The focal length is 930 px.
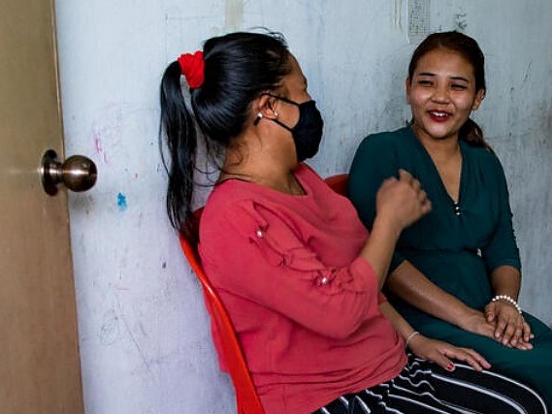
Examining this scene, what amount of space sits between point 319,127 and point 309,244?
229mm

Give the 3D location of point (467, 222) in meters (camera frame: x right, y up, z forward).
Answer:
(0.46, -0.04, 2.21)

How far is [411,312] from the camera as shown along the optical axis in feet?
6.88

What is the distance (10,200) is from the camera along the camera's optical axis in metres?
1.39

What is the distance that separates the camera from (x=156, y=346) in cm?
184

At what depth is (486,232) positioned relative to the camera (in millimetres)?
2247

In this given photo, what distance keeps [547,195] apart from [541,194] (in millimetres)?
70

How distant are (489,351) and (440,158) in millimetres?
509

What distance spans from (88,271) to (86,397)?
0.22 meters

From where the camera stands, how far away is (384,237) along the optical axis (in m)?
1.69

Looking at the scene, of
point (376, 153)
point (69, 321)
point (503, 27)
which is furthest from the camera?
point (503, 27)

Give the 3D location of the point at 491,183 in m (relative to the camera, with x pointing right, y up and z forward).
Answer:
(0.53, 0.06, 2.27)

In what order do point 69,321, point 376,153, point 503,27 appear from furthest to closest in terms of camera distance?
point 503,27
point 376,153
point 69,321

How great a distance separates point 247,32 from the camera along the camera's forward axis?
5.88ft

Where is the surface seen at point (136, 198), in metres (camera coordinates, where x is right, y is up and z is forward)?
(-0.25, 0.02, 1.76)

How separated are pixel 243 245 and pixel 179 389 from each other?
489 mm

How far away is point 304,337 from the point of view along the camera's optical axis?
1681mm

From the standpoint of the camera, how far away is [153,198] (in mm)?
1797

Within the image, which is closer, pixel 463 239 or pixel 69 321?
pixel 69 321

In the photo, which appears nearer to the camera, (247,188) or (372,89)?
(247,188)

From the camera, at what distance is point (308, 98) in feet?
5.81

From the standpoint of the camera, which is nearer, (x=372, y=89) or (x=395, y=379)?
(x=395, y=379)

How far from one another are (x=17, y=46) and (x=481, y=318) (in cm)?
116
